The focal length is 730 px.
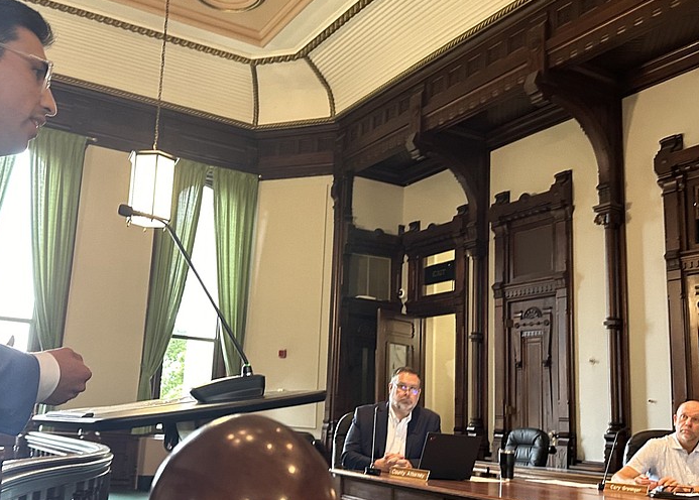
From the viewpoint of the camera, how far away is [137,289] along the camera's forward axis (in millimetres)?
7906

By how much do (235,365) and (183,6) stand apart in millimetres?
3864

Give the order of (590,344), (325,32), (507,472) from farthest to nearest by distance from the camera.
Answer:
1. (325,32)
2. (590,344)
3. (507,472)

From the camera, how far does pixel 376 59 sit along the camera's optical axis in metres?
7.69

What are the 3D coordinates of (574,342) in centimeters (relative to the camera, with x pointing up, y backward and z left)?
(-81, -652, -193)

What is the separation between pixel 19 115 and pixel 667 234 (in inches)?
228

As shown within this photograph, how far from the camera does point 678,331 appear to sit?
18.8 feet

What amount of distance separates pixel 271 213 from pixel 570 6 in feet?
13.4

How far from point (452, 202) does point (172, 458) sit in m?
7.93

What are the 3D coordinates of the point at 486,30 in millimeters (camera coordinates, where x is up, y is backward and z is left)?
(1900, -6645, -1173)

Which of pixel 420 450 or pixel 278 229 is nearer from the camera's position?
pixel 420 450

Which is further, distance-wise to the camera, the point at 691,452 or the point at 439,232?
the point at 439,232

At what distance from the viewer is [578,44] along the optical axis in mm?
5818

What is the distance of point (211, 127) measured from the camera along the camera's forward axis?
8730mm

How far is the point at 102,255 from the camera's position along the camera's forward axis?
25.5 ft

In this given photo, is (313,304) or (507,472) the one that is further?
(313,304)

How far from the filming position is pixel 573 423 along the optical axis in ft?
20.7

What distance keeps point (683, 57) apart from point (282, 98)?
435cm

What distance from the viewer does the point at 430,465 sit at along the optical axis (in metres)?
3.46

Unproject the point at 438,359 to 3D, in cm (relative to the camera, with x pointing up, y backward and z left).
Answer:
(-151, -1012, -121)

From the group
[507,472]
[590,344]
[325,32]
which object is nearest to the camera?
[507,472]

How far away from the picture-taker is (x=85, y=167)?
311 inches

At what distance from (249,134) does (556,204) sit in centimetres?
385
